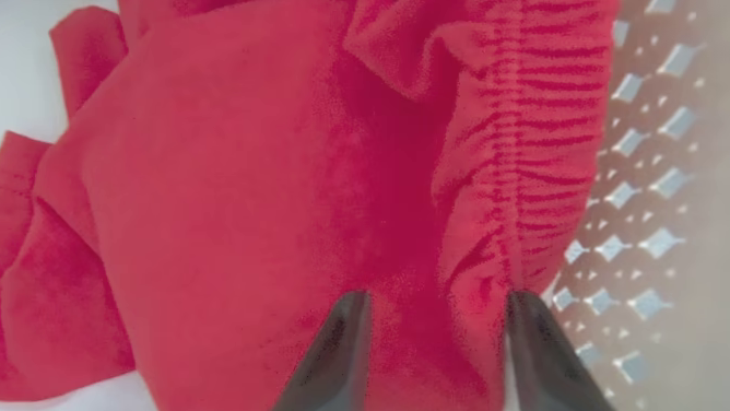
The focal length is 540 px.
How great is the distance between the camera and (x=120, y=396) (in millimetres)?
166

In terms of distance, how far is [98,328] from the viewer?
6.60 inches

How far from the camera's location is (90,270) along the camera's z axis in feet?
0.562

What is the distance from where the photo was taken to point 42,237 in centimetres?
17.2
